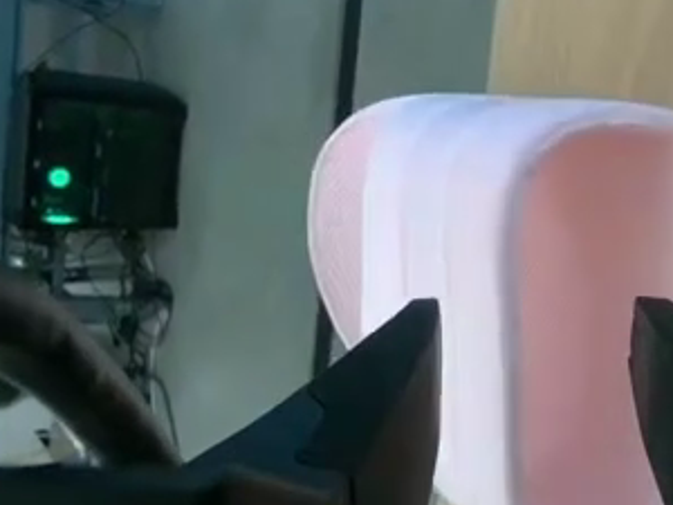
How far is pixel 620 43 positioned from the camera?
176 mm

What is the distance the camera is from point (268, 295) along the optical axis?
2.18m

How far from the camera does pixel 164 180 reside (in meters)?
2.61

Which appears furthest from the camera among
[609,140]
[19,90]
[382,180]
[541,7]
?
[19,90]

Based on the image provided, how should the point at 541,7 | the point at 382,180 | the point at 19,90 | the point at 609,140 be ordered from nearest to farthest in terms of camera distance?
the point at 609,140 → the point at 382,180 → the point at 541,7 → the point at 19,90

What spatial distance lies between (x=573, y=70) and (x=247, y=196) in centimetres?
210.0

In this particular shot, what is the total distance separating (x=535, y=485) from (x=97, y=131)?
251.8cm

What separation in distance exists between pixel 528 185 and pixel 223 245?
230.2 centimetres

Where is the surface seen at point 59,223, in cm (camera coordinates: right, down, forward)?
(-86.0, -9.9, 250.8)

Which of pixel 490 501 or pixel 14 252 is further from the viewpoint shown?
pixel 14 252

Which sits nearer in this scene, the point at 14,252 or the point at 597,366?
the point at 597,366

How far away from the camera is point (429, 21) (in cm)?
161.5

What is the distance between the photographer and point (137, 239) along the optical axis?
2.82 metres

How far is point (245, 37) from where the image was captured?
2.25 meters

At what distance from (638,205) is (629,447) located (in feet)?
0.16

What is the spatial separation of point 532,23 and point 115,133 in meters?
2.45

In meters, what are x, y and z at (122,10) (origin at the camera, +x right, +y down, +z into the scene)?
(-0.783, -0.910, 2.845)

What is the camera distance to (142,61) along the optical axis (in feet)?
9.34

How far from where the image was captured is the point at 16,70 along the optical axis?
8.251 feet

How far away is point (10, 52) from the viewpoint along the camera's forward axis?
2529 mm

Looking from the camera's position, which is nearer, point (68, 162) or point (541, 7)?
point (541, 7)

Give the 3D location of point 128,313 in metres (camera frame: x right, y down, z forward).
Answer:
(-0.742, 0.217, 2.886)

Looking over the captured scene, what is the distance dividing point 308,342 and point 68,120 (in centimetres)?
108.8
